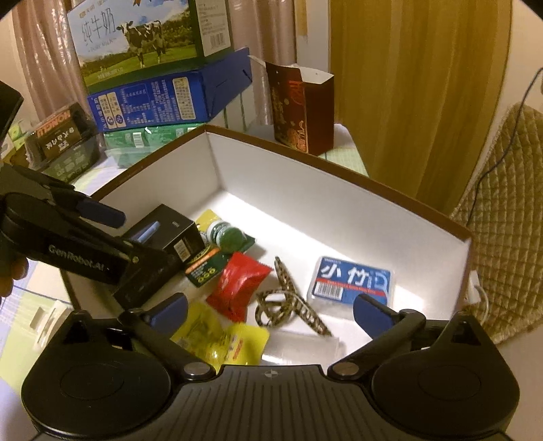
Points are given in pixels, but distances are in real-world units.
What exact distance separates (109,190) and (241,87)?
0.35 meters

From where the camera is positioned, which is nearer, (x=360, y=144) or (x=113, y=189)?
(x=113, y=189)

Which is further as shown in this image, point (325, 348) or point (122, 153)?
point (122, 153)

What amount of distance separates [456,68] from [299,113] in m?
0.44

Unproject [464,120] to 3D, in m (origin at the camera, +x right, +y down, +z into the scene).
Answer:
(0.521, -0.307, 0.478)

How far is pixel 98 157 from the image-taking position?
52.8 centimetres

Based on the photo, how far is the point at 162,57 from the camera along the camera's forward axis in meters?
0.28

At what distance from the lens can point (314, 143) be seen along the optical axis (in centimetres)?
41.9

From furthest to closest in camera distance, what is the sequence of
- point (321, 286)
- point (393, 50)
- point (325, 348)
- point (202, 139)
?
point (393, 50)
point (202, 139)
point (321, 286)
point (325, 348)

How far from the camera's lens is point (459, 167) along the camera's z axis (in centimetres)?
59.5

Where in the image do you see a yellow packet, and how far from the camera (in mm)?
(221, 339), 223 mm

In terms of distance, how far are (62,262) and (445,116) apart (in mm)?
744

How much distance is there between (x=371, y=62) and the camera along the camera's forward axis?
409 millimetres

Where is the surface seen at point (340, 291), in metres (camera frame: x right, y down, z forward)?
(0.068, 0.054, 0.233)

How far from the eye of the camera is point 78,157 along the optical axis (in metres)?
0.47

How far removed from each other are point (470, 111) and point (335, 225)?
58.9cm

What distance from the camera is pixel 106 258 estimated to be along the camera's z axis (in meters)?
0.12

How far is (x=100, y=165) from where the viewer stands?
513 mm
